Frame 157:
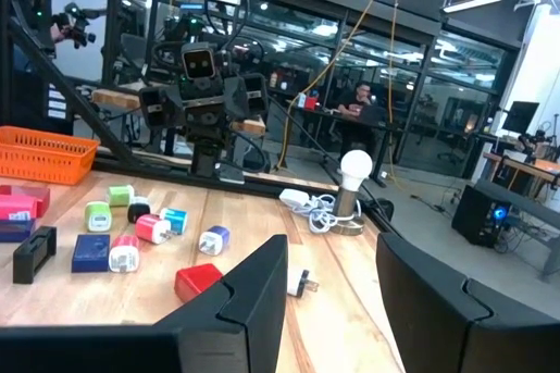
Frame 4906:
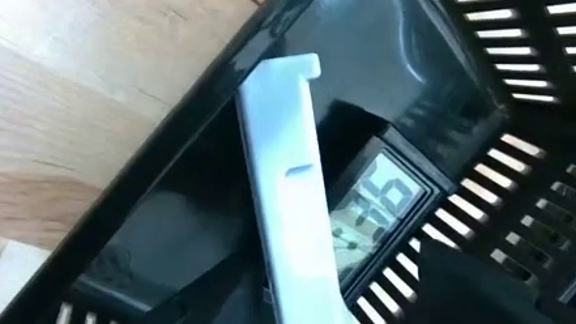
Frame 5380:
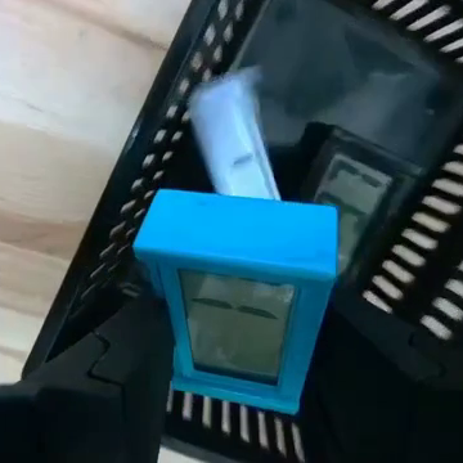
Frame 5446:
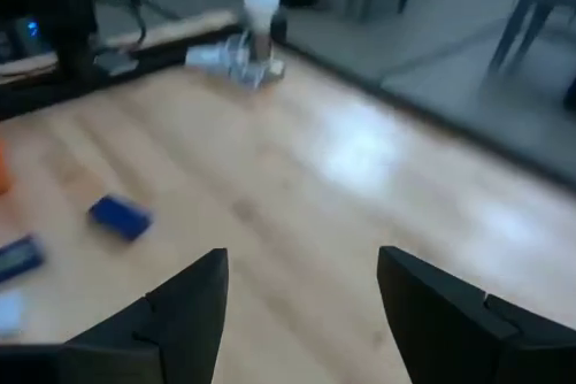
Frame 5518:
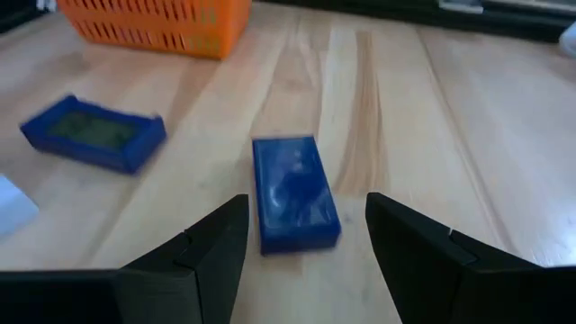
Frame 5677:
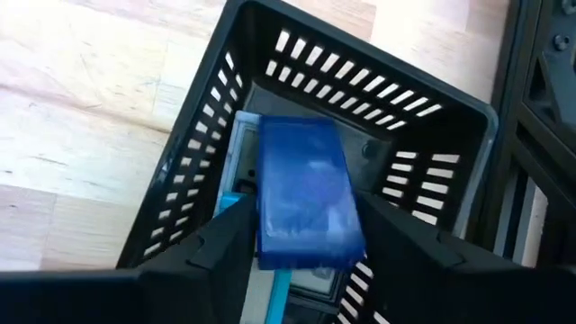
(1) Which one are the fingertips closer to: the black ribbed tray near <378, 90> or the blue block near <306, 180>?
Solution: the blue block
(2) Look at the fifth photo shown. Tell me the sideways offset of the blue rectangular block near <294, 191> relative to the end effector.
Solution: 0.3 inches to the left
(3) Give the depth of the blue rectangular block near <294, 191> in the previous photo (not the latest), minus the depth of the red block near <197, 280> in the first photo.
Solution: -9.7 inches
